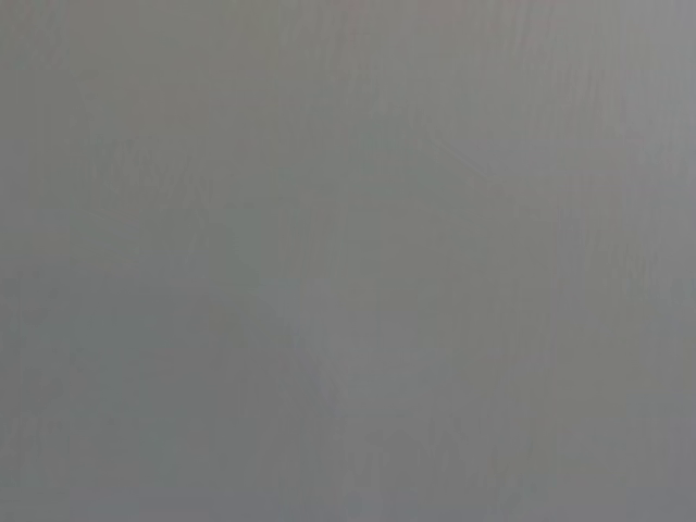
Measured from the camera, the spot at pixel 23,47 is 40 centimeters away.
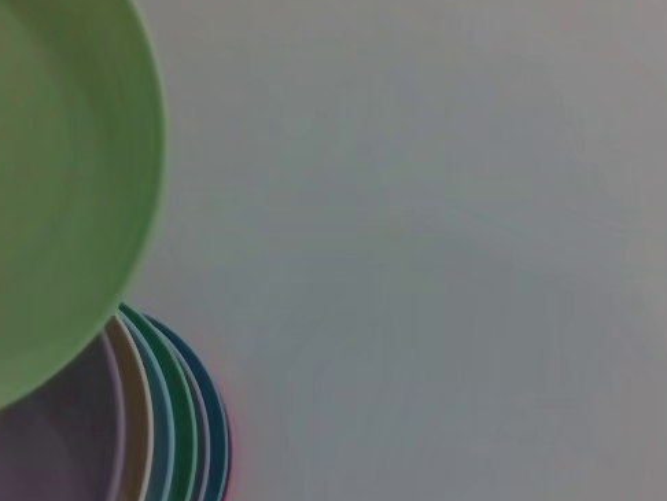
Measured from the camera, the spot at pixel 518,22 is 57 centimeters away.
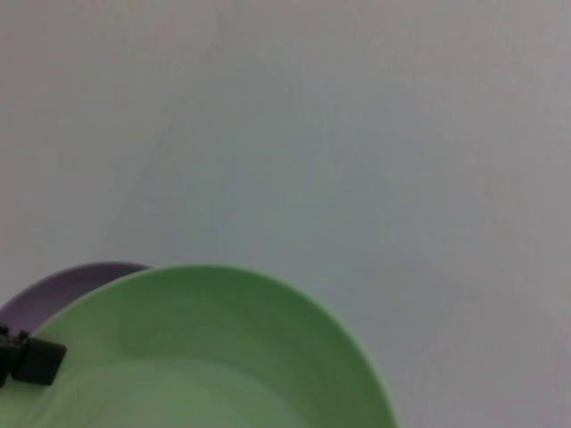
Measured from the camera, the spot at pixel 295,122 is 62 centimeters away.
